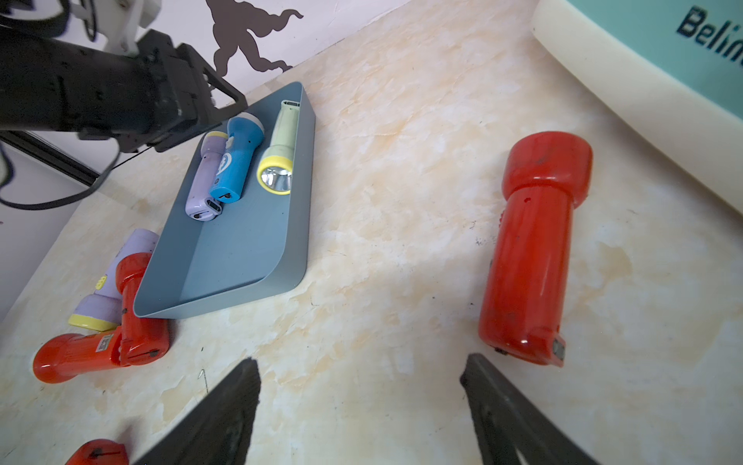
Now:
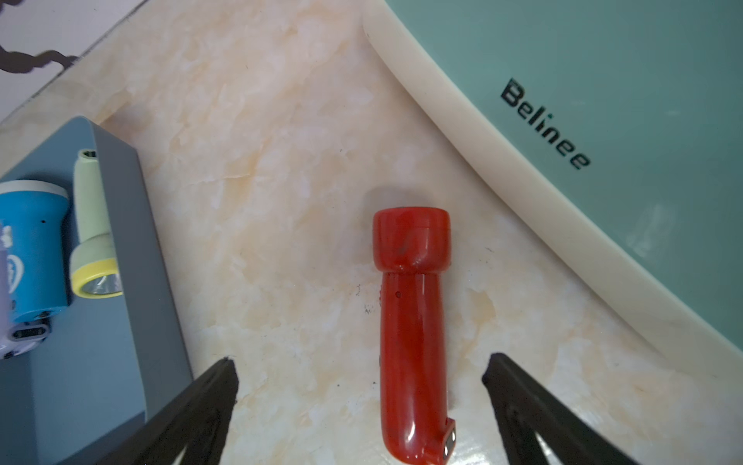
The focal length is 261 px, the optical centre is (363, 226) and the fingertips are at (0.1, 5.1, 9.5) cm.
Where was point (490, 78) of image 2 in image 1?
[664, 18]
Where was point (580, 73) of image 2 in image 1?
out of view
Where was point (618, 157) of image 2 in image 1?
out of view
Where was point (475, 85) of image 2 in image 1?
[645, 32]
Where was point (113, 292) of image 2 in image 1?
[276, 189]
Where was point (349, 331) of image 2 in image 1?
[455, 256]
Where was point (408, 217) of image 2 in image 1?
[552, 138]
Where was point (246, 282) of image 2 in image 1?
[371, 205]
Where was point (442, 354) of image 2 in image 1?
[565, 275]
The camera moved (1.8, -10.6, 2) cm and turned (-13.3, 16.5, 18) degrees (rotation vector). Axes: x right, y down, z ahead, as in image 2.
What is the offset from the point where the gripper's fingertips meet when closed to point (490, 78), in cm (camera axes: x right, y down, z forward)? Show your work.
Match in image 1: (664, 18)
Lens distortion: small
Without the rotation = (664, 18) rotated by (13.3, -16.5, -18) degrees = (500, -115)
Parallax in y = -115 - 78 = -193 px
Pixels from centre = -115 - 226 = -341 px
Depth = (focal length * move down - pixels from centre * move ahead) / parallax = (261 * (-10.6) - (-341) * 2) / (-193) = (-2766.6 - (-682)) / (-193) = -2084.6 / (-193) = 10.8 cm
Right of the camera: about 5.3 cm
Down from the camera: about -5.7 cm
Offset = (right, down, depth) - fingertips = (5.3, -5.7, 10.8) - (0.1, 5.1, 9.5) = (5.2, -10.8, 1.3) cm
Between the fingers? no
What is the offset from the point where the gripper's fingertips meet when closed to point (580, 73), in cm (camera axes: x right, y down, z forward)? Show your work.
Match in image 1: out of view, so can't triangulate
Depth: about 8.3 cm
Right of the camera: about 7.0 cm
Down from the camera: about -4.6 cm
Offset = (right, down, depth) - fingertips = (7.0, -4.6, 8.3) - (0.1, 5.1, 9.5) = (6.9, -9.7, -1.2) cm
Between the fingers? no
